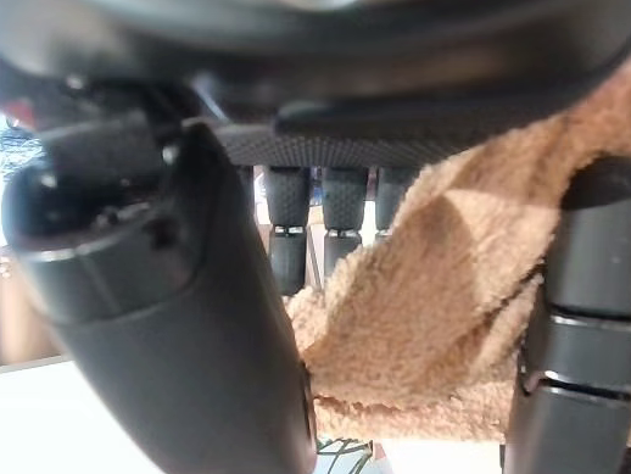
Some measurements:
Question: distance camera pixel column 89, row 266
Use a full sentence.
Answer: Pixel column 89, row 266 lies at roughly 49 millimetres from the camera.

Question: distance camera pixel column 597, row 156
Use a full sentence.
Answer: Pixel column 597, row 156 lies at roughly 70 millimetres from the camera.

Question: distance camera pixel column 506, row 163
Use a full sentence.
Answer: Pixel column 506, row 163 lies at roughly 75 millimetres from the camera.

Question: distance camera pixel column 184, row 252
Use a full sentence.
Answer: Pixel column 184, row 252 lies at roughly 51 millimetres from the camera.

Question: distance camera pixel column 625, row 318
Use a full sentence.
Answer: Pixel column 625, row 318 lies at roughly 68 millimetres from the camera.

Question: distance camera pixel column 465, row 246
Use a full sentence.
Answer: Pixel column 465, row 246 lies at roughly 81 millimetres from the camera.

